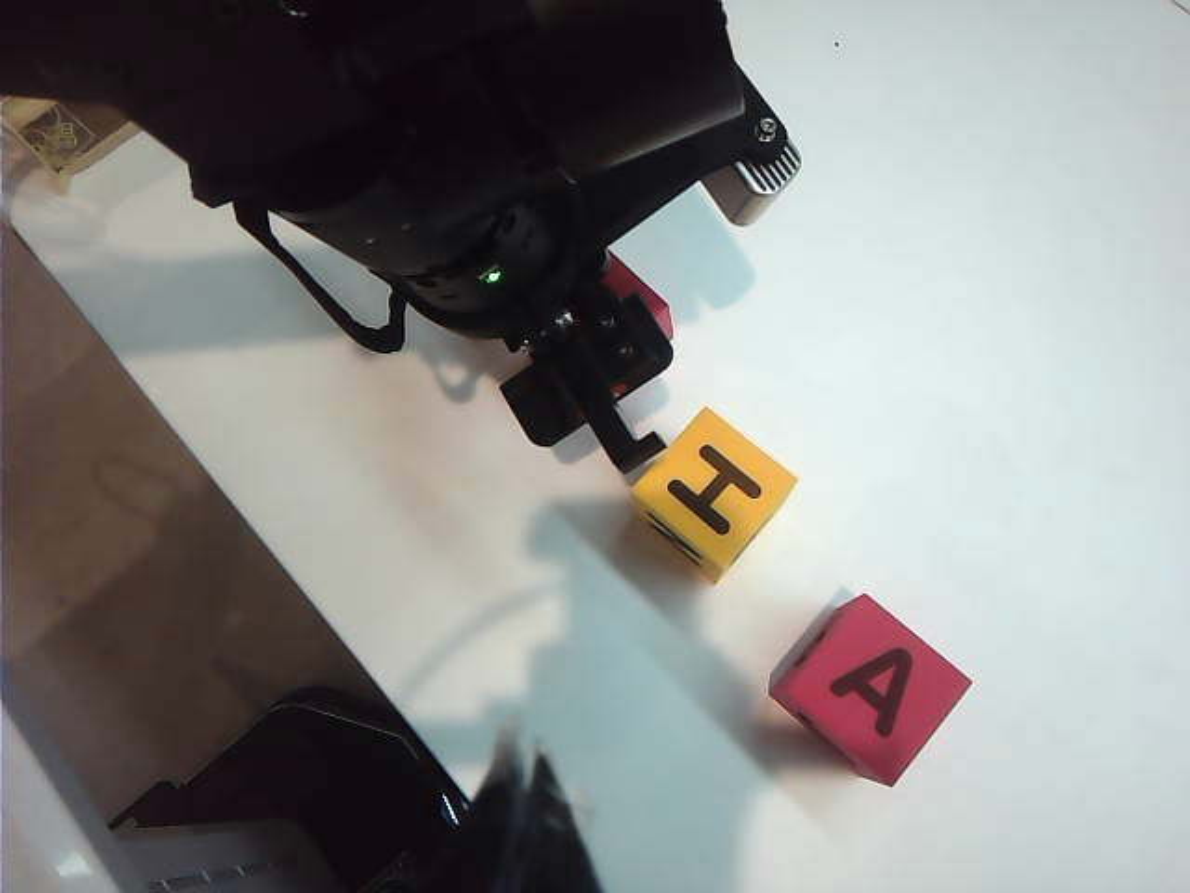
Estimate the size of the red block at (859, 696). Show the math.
True size: about 5.2 cm
Edges: (826, 737), (912, 633)
Apparent size = sqrt((912 - 826)^2 + (737 - 633)^2) = 135 px
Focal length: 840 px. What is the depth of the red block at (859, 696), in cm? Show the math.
Distance from the camera = focal length * true size / apparent size = 840 * 5.2 / 135 = 32.4 cm
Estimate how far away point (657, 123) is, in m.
0.178
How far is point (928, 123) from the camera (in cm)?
44.9
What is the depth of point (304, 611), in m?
1.138
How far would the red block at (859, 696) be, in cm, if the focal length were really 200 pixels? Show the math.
Distance from the camera = focal length * true size / apparent size = 200 * 5.2 / 135 = 7.7 cm
